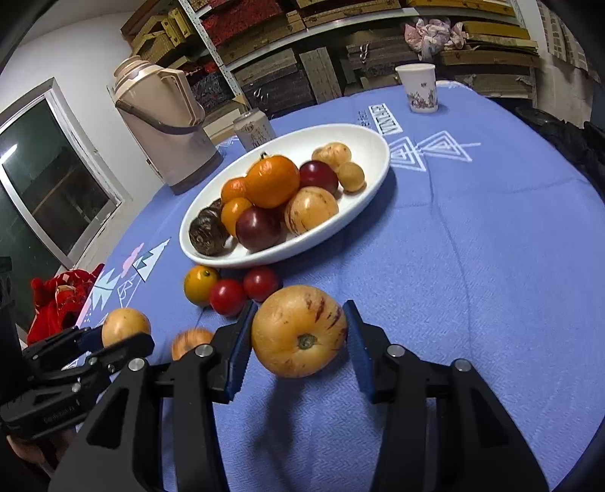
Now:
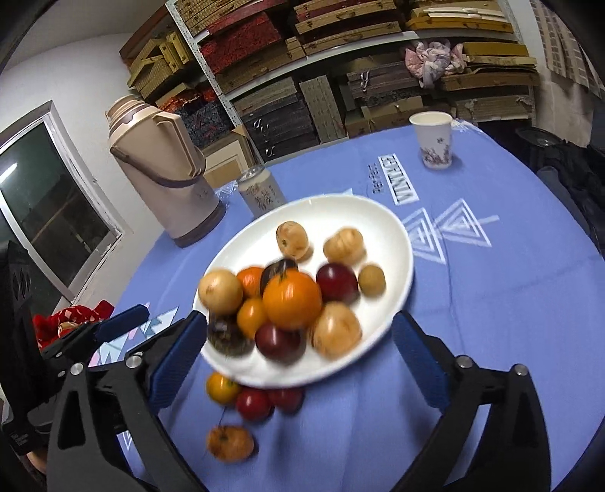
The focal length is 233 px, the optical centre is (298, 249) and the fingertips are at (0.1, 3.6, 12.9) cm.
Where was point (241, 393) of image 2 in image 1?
[216, 285]
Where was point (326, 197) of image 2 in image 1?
[316, 128]
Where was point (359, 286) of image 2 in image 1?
[340, 182]
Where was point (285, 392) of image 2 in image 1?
[261, 277]
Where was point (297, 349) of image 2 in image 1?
[277, 236]
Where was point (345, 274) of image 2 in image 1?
[326, 171]
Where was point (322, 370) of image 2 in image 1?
[298, 240]
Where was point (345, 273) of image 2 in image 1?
[326, 169]
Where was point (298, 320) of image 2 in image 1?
[275, 196]
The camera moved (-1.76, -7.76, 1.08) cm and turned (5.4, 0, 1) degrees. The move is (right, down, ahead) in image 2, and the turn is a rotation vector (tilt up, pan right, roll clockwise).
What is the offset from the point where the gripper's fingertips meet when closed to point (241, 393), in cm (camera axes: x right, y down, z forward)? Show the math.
Match in image 1: (216, 285)
Lens distortion: too large to triangulate
Estimated depth ~ 16.9 cm
Right of the camera ~ -5.0 cm
Down from the camera ~ 12.5 cm
Offset = (right, down, depth) - fingertips = (-5.0, 12.5, 16.9) - (0.1, 3.6, 12.9) = (-5.1, 8.9, 4.0) cm
Between the fingers? no
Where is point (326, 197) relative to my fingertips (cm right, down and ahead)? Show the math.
Match in image 1: (316, 128)
Lens distortion: too large to triangulate
Estimated depth ~ 31.5 cm
Right of the camera = (x - centre x) * depth / focal length = (326 - 298) * 31.5 / 233 = 3.8 cm
Down from the camera = (y - centre y) * depth / focal length = (197 - 249) * 31.5 / 233 = -7.0 cm
Offset = (right, down, depth) - fingertips = (3.8, -7.0, 31.5) - (0.1, 3.6, 12.9) = (3.7, -10.6, 18.6) cm
Between the fingers? no
